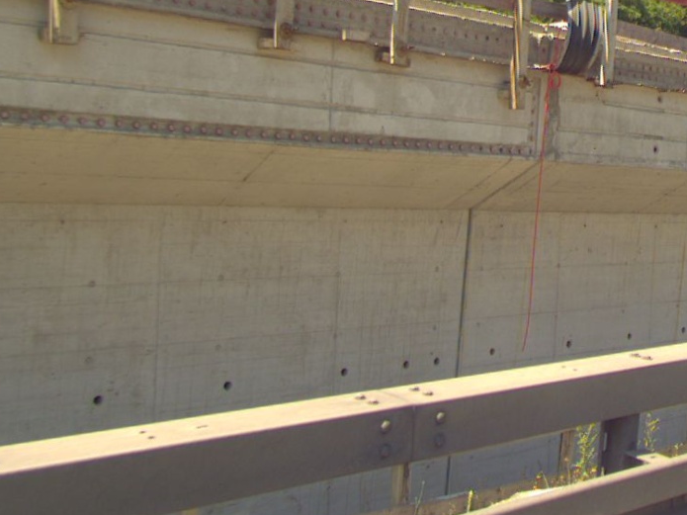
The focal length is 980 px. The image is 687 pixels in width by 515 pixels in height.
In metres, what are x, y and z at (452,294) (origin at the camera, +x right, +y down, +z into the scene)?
(1.15, 0.36, 10.22)

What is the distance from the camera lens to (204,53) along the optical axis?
7360mm

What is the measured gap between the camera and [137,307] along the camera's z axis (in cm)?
843

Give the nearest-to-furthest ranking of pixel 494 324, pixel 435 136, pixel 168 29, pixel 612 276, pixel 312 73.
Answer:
pixel 168 29 < pixel 312 73 < pixel 435 136 < pixel 494 324 < pixel 612 276

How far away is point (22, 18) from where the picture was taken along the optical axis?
670cm

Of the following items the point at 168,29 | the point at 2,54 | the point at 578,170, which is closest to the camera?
the point at 2,54

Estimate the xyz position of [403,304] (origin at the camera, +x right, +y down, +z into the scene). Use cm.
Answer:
(62, 45, 989)

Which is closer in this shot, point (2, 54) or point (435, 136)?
point (2, 54)

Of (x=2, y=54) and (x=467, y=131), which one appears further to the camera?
(x=467, y=131)

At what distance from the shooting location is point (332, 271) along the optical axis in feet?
30.9

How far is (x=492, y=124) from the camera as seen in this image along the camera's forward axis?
897 centimetres

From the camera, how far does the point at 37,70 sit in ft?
22.2

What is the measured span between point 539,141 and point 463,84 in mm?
1115

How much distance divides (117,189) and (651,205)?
671cm

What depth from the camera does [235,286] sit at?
8.89m

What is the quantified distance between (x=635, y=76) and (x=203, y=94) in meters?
4.93

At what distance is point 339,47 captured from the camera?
8027 mm

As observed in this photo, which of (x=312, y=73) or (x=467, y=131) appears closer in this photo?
(x=312, y=73)

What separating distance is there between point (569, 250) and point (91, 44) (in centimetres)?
617

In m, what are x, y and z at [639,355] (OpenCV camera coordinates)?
(3.70, 1.20, 12.03)

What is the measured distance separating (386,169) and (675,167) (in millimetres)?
3829

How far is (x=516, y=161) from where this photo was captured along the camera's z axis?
30.6 feet

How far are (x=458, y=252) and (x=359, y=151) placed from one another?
236cm
